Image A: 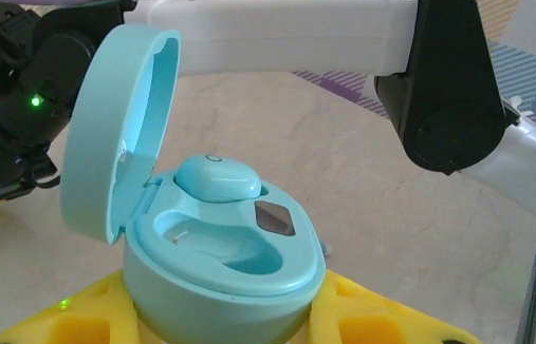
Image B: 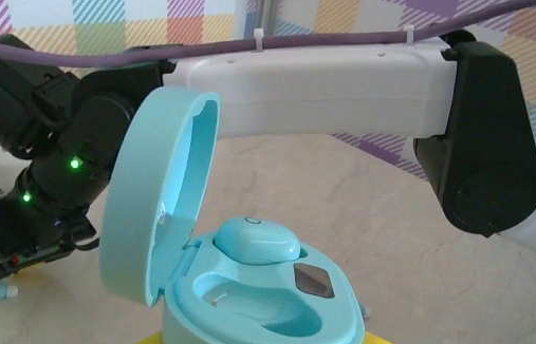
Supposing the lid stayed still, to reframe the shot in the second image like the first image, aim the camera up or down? Down.
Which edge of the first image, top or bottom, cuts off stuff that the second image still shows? Top.
